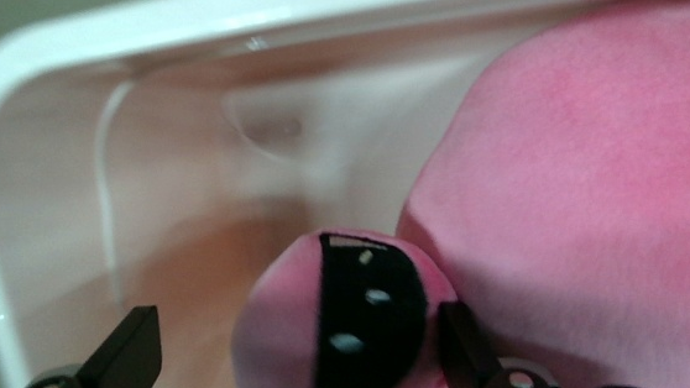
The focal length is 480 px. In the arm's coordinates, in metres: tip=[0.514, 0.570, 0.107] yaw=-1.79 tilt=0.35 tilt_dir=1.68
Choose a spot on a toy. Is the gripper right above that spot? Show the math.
Toy: at (565, 205)
Going straight down, the gripper lands at: (301, 313)
Gap right in the picture ≈ 0.081 m
Gap up in the picture ≈ 0.043 m
Picture right, in the arm's axes = (cos(yaw), sin(yaw)) = (cos(-1.79), sin(-1.79)) = (-0.217, -0.976)
Picture up, in the arm's axes = (-sin(yaw), cos(yaw)) = (0.976, -0.217)
Move = gap right × picture right + gap up × picture up = 0.081 × (-0.217, -0.976) + 0.043 × (0.976, -0.217) = (0.024, -0.088) m
New position = tip + move = (0.514, 0.570) + (0.024, -0.088) = (0.538, 0.482) m
Length of the move = √(0.024² + (-0.088)²) = 0.091 m
Lined up (within 0.02 m)? 0.091 ≥ 0.02, so no
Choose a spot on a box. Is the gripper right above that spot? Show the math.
Box: at (141, 148)
Going straight down, the gripper lands at: (301, 313)
Gap right in the picture ≈ -0.086 m
Gap up in the picture ≈ 0.045 m
Picture right, in the arm's axes = (cos(yaw), sin(yaw)) = (cos(-1.79), sin(-1.79)) = (-0.217, -0.976)
Picture up, in the arm's axes = (-sin(yaw), cos(yaw)) = (0.976, -0.217)
Move = gap right × picture right + gap up × picture up = -0.086 × (-0.217, -0.976) + 0.045 × (0.976, -0.217) = (0.063, 0.074) m
New position = tip + move = (0.514, 0.570) + (0.063, 0.074) = (0.577, 0.644) m
Length of the move = √(0.063² + 0.074²) = 0.097 m
Lined up (within 0.02 m)? 0.097 ≥ 0.02, so no
